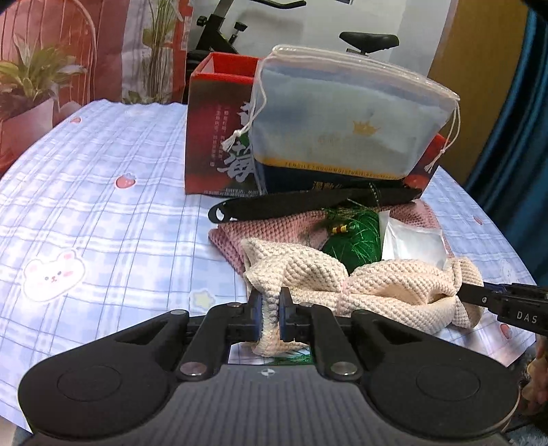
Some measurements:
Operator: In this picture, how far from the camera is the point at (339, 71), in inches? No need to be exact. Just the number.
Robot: 5
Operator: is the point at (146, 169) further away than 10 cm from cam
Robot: Yep
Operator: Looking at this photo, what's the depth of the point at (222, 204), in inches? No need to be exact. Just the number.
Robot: 8
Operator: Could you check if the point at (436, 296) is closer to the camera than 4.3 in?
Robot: Nope
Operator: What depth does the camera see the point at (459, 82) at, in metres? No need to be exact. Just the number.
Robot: 0.54
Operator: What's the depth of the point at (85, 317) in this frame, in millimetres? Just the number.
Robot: 145
